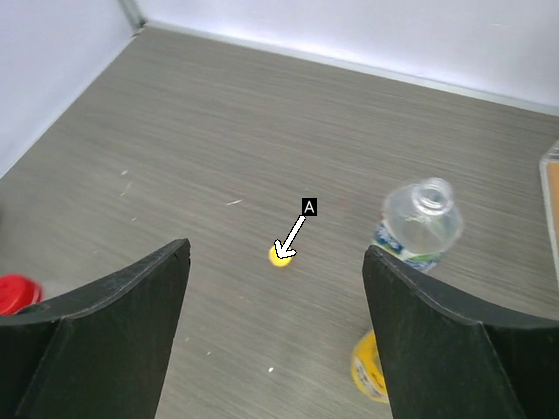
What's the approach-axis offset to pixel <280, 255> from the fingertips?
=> about 6.6 in
